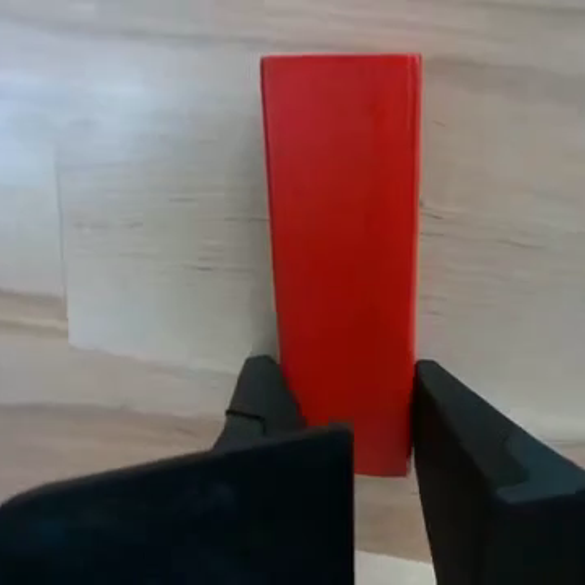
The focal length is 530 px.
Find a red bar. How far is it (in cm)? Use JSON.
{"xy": [342, 98], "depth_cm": 7.5}
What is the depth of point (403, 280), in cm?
8.4
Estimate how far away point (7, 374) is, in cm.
11.8
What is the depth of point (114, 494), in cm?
3.7
